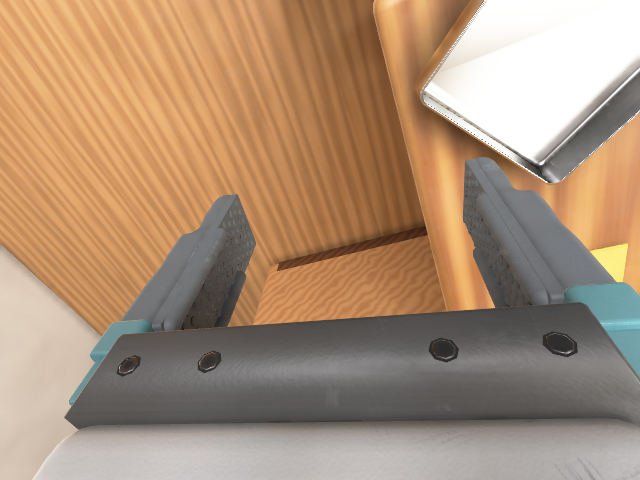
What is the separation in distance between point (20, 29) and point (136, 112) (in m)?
0.382

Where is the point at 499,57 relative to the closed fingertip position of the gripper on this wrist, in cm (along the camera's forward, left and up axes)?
(18.1, -16.0, 16.1)

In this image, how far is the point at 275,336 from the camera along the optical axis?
2.69 inches

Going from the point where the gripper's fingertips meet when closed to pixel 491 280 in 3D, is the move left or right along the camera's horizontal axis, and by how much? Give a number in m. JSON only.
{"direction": "right", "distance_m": 0.043}

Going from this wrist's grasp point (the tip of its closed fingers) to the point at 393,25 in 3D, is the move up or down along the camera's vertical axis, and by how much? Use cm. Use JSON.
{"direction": "up", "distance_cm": 18.9}

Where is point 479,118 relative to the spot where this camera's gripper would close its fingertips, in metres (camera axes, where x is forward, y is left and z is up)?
(0.216, -0.157, 0.114)

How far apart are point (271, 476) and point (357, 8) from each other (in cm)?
114.2

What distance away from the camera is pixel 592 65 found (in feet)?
1.083

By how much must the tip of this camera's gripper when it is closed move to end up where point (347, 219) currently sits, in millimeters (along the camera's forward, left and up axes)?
(1219, -96, 66)

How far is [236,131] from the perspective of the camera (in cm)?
119.9

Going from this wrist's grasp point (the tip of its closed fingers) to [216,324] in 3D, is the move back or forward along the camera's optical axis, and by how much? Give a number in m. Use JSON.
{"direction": "back", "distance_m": 0.031}

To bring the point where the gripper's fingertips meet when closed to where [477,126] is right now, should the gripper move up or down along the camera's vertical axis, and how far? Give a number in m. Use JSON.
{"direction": "up", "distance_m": 0.107}

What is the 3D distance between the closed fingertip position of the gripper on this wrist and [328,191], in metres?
1.165

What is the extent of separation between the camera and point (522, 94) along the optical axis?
1.150 feet

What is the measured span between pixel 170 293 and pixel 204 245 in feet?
0.078

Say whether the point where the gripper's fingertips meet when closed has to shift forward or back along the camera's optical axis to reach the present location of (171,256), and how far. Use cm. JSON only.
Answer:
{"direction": "back", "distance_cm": 3.2}

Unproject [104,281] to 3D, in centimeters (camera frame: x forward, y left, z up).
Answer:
(170.6, 106.3, -20.5)

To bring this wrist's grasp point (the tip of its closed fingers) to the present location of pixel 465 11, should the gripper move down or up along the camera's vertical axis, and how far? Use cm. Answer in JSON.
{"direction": "up", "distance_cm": 18.7}

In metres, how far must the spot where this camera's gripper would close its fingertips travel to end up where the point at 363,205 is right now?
1.191

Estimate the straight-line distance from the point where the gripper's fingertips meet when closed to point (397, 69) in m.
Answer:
0.264
